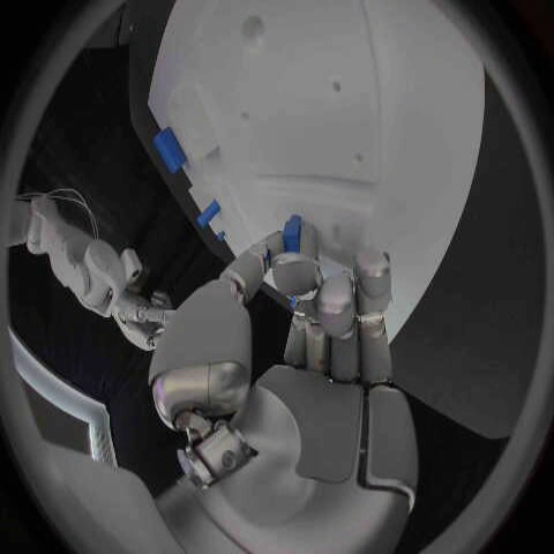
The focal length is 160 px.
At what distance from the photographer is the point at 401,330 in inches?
6.21

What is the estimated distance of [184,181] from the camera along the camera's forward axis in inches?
12.67

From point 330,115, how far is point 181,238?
47.12 inches

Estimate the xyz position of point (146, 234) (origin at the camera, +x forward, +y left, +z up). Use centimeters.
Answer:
(76.1, 84.6, 21.9)

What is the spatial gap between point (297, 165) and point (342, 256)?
7.0 cm

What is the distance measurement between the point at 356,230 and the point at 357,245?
0.43 inches

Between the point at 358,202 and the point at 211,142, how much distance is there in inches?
6.01

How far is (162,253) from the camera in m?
0.918

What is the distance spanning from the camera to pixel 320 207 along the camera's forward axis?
111 millimetres

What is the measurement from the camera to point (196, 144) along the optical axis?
0.426 feet

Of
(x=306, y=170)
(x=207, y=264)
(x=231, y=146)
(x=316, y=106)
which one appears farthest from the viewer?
(x=207, y=264)

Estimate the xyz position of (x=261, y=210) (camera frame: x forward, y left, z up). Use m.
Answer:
(0.171, 0.021, 0.061)

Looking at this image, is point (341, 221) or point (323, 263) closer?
point (341, 221)

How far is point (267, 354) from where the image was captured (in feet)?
2.116

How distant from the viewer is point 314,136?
0.075m

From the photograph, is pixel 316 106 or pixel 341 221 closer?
pixel 316 106

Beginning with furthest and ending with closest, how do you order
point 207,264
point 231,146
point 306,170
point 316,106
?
point 207,264 → point 231,146 → point 306,170 → point 316,106

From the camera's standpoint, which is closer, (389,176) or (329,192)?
(389,176)

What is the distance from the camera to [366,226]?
0.094 meters

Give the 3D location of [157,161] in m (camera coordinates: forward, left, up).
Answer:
(0.367, 0.403, 0.309)

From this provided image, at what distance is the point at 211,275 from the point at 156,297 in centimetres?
79.3

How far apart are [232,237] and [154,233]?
0.908m

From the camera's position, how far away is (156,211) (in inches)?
28.99
